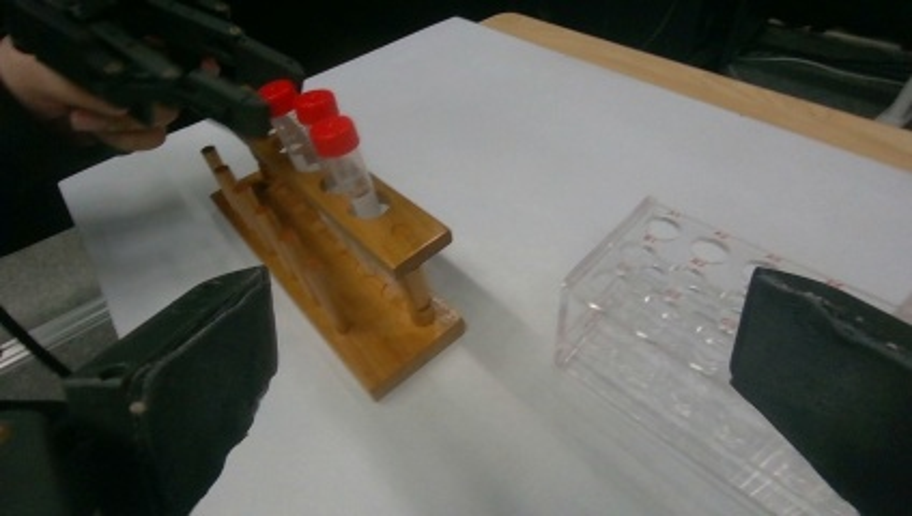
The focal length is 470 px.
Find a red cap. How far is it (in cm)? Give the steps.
Pixel: (334, 134)
Edges: (315, 143), (356, 129)
Size in the image = sqrt((356 - 315)^2 + (143 - 129)^2) = 43 px
Actual size: about 1.9 cm
Depth = focal length * actual size / size in the image = 470 * 1.9 / 43 = 20.8 cm
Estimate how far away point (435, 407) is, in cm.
25.4
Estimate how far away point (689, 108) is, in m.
0.431
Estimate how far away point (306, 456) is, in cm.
24.2
